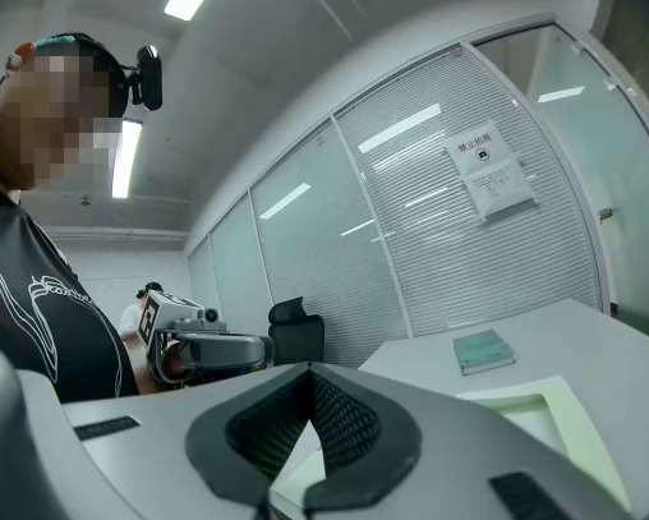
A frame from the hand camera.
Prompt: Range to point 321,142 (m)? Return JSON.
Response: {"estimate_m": 1.43}

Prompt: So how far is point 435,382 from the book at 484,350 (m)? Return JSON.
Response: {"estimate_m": 0.20}

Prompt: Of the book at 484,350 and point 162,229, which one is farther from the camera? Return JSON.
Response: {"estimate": "point 162,229"}

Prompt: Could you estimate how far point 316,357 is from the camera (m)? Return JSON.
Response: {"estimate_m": 1.16}

